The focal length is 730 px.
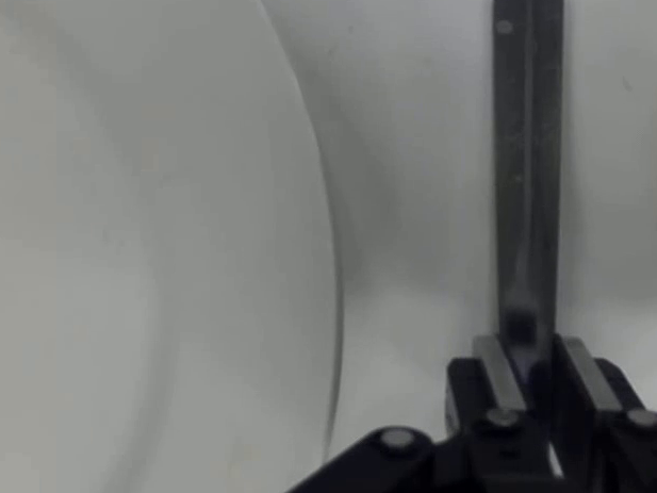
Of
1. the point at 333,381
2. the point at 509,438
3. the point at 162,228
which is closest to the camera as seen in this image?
the point at 509,438

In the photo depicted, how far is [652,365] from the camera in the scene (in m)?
0.16

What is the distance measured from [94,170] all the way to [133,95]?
0.02m

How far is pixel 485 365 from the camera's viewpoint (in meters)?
0.15

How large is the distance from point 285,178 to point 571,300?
7.1 cm

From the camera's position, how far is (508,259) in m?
0.16

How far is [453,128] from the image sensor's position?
16.9 centimetres

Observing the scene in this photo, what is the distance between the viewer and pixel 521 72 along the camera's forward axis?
0.16 meters

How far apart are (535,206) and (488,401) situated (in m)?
0.05

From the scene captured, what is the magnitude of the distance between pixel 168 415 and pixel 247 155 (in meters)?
0.06

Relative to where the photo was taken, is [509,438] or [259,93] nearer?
[509,438]

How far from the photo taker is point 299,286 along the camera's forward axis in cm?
15.1

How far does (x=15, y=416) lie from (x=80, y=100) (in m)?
0.08

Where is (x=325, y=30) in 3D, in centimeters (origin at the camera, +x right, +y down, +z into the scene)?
(0.0, -5.0, 17.5)

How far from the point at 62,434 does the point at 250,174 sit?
0.256 ft

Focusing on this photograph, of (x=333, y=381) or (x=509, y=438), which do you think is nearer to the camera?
(x=509, y=438)

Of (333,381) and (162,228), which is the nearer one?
(333,381)

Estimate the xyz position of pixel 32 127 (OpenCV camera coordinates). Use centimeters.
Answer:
(-6.8, -2.7, 17.7)

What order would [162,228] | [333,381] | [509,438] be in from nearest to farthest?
1. [509,438]
2. [333,381]
3. [162,228]

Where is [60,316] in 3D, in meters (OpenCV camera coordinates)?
(-0.062, 0.017, 0.175)

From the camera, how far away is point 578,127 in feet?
0.54

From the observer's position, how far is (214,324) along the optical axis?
0.16m

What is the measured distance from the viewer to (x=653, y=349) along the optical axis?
0.16 meters
